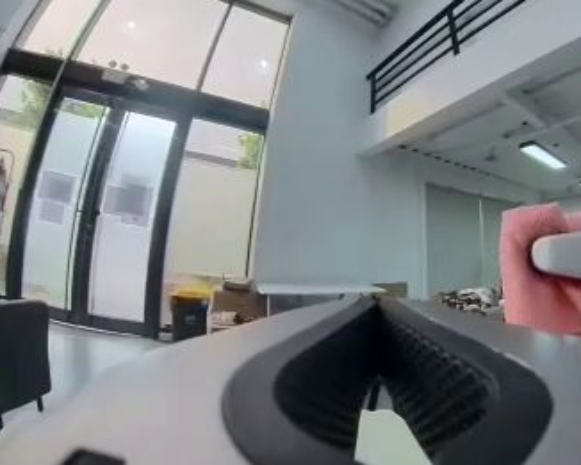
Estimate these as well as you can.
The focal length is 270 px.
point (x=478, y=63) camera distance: 1.48 m
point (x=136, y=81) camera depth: 2.82 m
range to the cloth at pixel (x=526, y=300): 0.13 m
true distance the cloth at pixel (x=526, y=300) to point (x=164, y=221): 3.22 m
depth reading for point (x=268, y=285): 2.81 m
